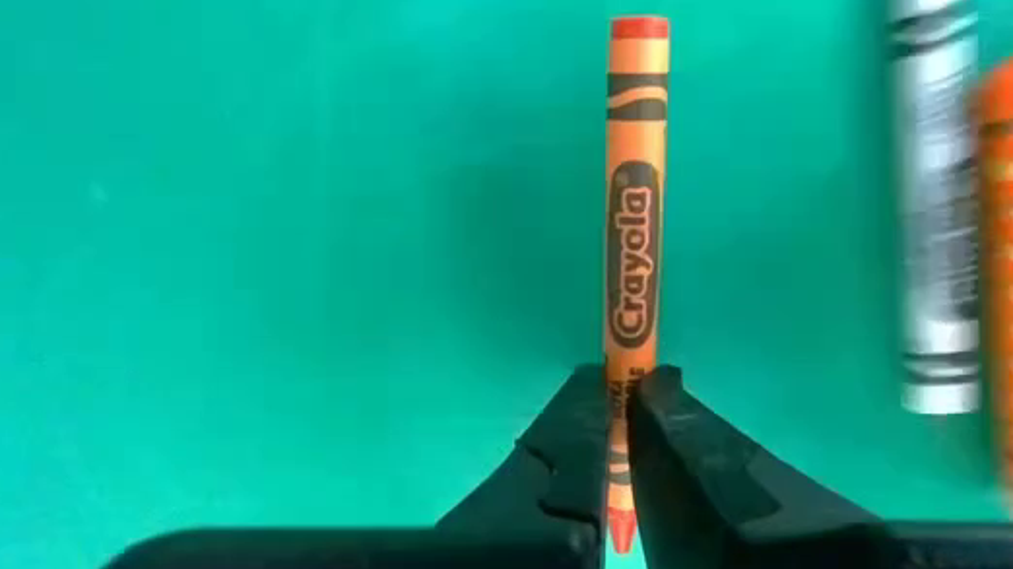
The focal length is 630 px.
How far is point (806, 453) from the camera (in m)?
0.124
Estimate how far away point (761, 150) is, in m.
0.111
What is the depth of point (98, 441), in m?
0.116
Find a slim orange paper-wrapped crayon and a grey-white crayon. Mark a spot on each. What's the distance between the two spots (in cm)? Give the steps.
Slim orange paper-wrapped crayon: pixel (631, 239), depth ≈ 9.5 cm
Grey-white crayon: pixel (928, 181), depth ≈ 10.8 cm
Offset in the image plane ≈ 5.4 cm
Depth offset = 10.8 − 9.5 = 1.3 cm
Total distance = √(offset in the image plane² + depth offset²) = √(5.4² + 1.3²) = 5.6 cm
